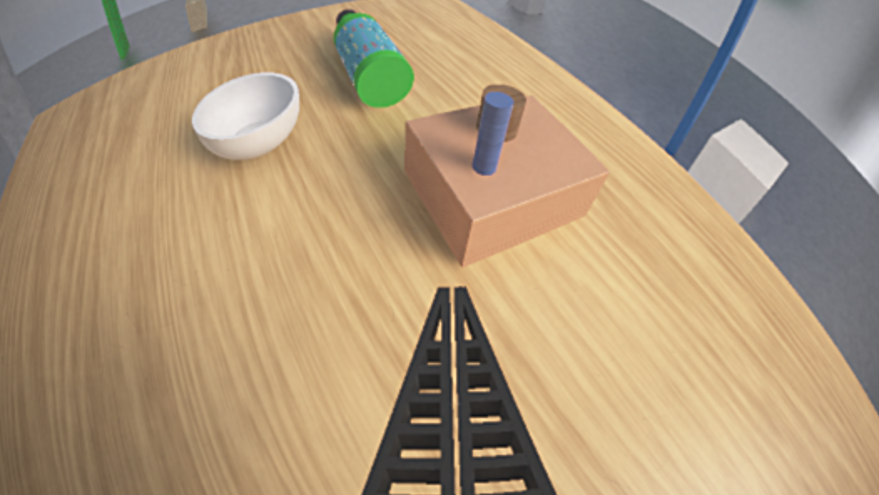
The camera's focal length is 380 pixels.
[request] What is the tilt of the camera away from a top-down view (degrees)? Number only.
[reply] 34
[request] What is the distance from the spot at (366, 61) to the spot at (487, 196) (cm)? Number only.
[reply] 18.2
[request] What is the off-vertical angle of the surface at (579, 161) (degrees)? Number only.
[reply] 90
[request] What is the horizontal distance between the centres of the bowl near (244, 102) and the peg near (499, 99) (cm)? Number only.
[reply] 20.9
